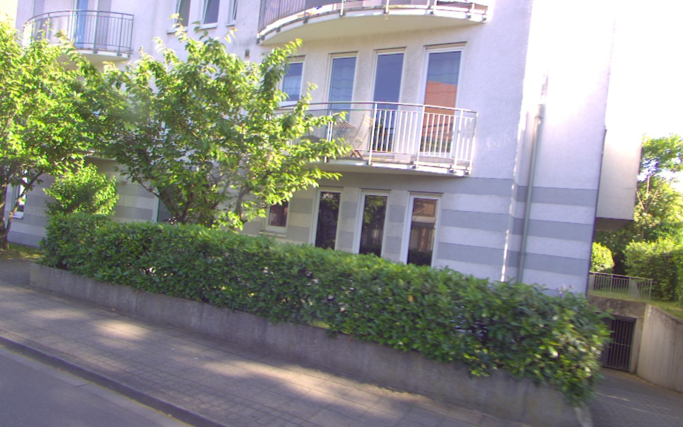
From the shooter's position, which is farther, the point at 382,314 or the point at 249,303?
the point at 249,303

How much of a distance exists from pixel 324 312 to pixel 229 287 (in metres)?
1.34

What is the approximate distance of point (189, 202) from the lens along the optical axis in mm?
8563

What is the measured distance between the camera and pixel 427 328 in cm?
439

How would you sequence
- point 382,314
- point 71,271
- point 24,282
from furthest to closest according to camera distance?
point 24,282, point 71,271, point 382,314

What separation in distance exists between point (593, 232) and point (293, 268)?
5.91 meters

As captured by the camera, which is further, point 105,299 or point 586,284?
point 586,284

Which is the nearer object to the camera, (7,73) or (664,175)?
(7,73)

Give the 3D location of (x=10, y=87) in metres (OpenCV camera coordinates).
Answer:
(-7.31, -2.66, 10.22)

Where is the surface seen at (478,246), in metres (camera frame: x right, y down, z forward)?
(2.49, 0.58, 8.35)

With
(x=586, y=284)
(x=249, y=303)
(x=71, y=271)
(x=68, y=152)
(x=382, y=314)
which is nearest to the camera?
(x=382, y=314)

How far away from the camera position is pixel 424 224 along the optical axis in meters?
8.97

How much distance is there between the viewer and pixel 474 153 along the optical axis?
852 centimetres

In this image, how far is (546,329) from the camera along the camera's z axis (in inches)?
162

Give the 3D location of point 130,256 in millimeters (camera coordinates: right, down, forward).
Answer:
(-2928, 572, 6292)

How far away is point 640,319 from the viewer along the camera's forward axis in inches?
763

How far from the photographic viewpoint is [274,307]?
5165 millimetres

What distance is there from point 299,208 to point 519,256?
4653mm

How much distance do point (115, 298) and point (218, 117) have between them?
2962mm

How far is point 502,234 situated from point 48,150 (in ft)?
33.3

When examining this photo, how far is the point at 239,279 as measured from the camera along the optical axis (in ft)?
18.1

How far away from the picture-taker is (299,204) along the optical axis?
1012cm

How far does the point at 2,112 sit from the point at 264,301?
25.2 ft
